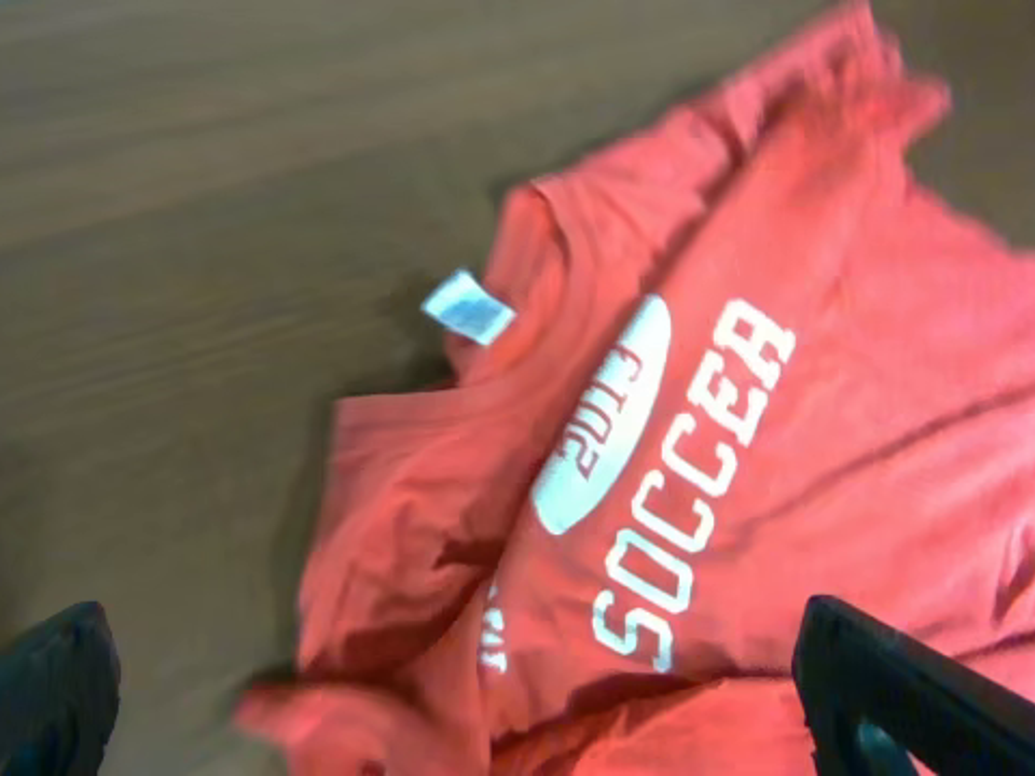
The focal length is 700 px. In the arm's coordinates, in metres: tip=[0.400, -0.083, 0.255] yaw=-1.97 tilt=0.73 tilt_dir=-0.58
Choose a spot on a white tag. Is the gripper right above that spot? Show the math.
White tag: at (462, 305)
Spot straight below the gripper: (370, 593)
Offset right in the picture ≈ 0.041 m
Offset up in the picture ≈ 0.149 m
Picture right, in the arm's axes = (cos(yaw), sin(yaw)) = (cos(-1.97), sin(-1.97)) = (-0.389, -0.921)
Picture up, in the arm's axes = (-sin(yaw), cos(yaw)) = (0.921, -0.389)
Move = offset right × picture right + offset up × picture up = 0.041 × (-0.389, -0.921) + 0.149 × (0.921, -0.389) = (0.121, -0.096) m
New position = tip + move = (0.400, -0.083) + (0.121, -0.096) = (0.521, -0.179) m
Distance to move = √(0.121² + (-0.096)²) = 0.154 m
Lined up (within 0.02 m)? 0.154 ≥ 0.02, so no
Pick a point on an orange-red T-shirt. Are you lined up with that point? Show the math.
Orange-red T-shirt: at (801, 399)
Spot straight below the gripper: (370, 593)
Offset right in the picture ≈ 0.252 m
Offset up in the picture ≈ 0.113 m
Picture right, in the arm's axes = (cos(yaw), sin(yaw)) = (cos(-1.97), sin(-1.97)) = (-0.389, -0.921)
Picture up, in the arm's axes = (-sin(yaw), cos(yaw)) = (0.921, -0.389)
Move = offset right × picture right + offset up × picture up = 0.252 × (-0.389, -0.921) + 0.113 × (0.921, -0.389) = (0.006, -0.276) m
New position = tip + move = (0.400, -0.083) + (0.006, -0.276) = (0.406, -0.359) m
Distance to move = √(0.006² + (-0.276)²) = 0.276 m
Lined up (within 0.02 m)? 0.276 ≥ 0.02, so no
